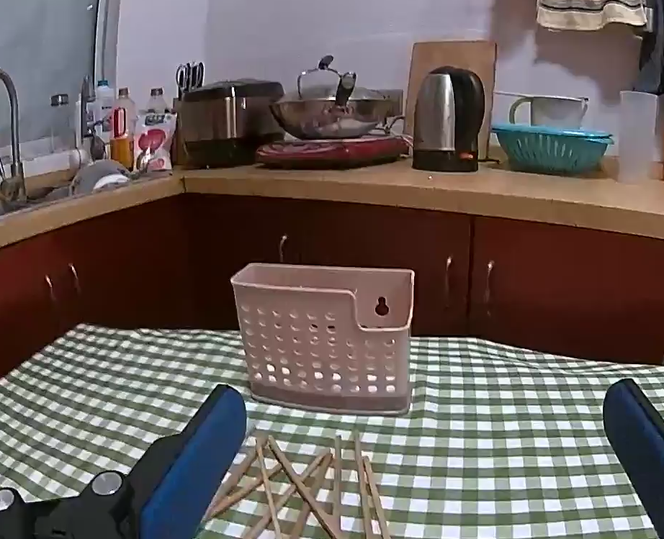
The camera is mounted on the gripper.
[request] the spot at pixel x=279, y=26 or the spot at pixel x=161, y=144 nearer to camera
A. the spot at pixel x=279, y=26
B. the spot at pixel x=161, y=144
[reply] B
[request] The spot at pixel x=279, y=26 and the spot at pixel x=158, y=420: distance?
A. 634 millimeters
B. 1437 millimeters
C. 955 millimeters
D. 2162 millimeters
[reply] B
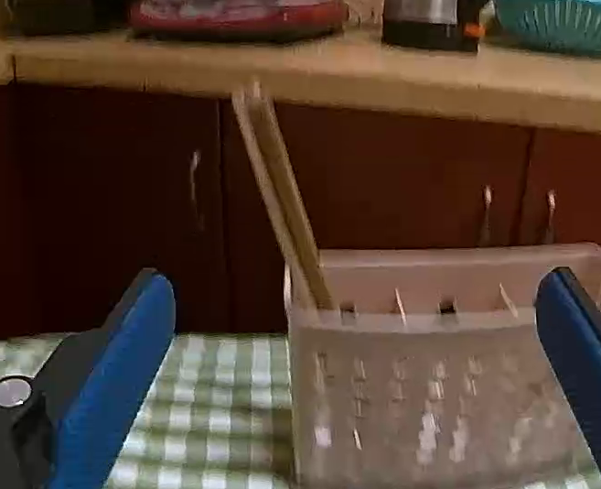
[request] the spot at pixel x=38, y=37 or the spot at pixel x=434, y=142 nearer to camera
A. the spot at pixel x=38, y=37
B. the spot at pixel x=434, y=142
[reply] B
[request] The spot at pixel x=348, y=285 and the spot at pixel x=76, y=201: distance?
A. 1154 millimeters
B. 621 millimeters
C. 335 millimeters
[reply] B
